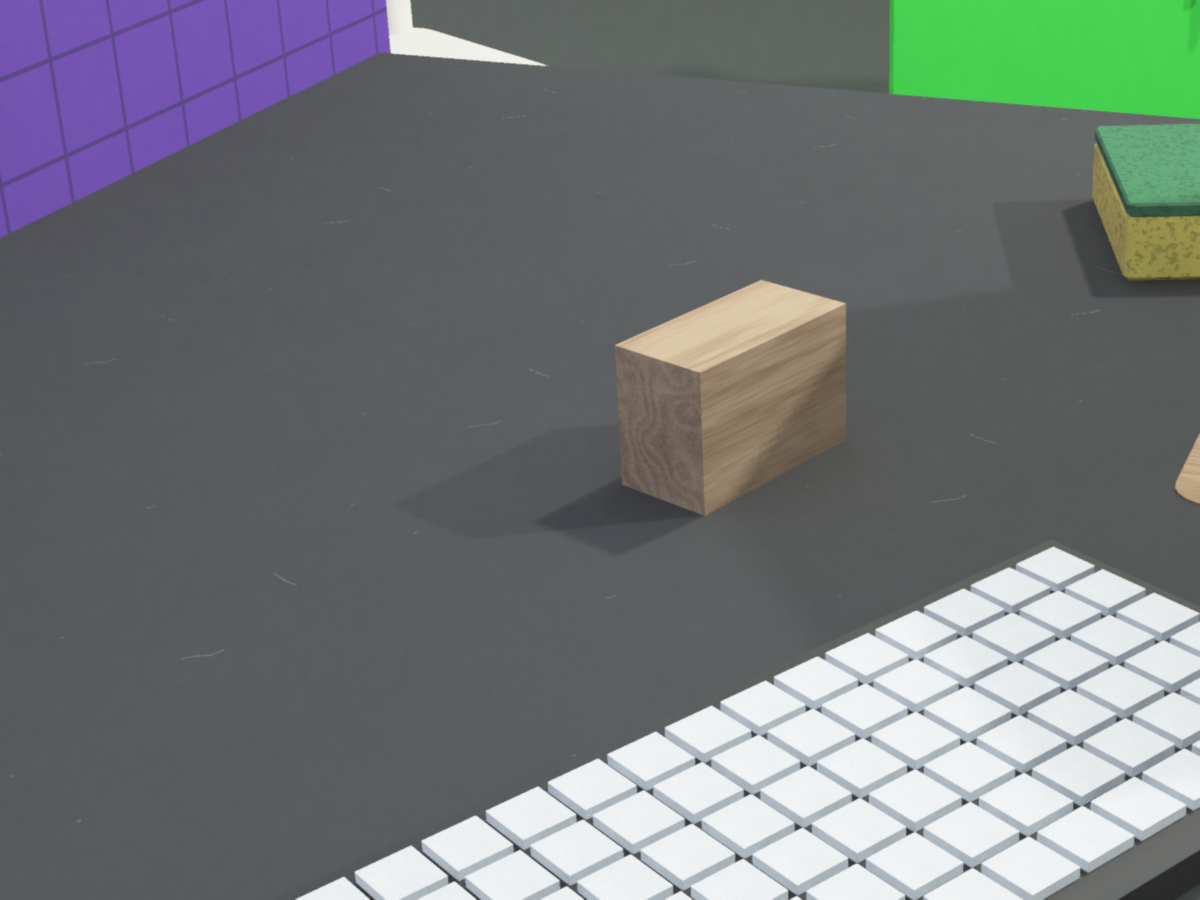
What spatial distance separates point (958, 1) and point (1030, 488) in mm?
2091

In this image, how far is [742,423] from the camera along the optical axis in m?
0.711

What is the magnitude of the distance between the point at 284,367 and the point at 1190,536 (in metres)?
0.356

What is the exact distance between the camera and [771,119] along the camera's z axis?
111.2cm

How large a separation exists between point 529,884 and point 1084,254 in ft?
1.635

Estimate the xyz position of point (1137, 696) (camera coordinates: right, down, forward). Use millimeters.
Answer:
(141, 65, 566)

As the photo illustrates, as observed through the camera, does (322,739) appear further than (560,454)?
No

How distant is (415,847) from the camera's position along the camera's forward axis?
20.72 inches

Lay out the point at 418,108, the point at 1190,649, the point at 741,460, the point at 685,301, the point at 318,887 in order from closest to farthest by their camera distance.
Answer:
the point at 318,887 → the point at 1190,649 → the point at 741,460 → the point at 685,301 → the point at 418,108

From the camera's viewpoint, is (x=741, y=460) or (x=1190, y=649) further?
(x=741, y=460)

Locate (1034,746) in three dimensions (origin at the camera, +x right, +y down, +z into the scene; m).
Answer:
(0.111, 0.075, 0.547)

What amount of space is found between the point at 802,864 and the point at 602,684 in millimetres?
124

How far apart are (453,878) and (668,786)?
0.199ft

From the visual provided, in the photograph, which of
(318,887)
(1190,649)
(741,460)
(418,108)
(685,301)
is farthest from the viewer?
(418,108)

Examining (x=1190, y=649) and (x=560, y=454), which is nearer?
(x=1190, y=649)

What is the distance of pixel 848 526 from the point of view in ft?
2.290

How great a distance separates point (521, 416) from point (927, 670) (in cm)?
24.8

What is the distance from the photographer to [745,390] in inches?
27.86

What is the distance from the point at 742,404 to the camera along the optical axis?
2.325 ft

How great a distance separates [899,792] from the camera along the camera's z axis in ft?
1.745

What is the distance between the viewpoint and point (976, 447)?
747mm

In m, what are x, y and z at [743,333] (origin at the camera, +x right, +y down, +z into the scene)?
(0.048, -0.039, 0.716)

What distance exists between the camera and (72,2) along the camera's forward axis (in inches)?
40.33
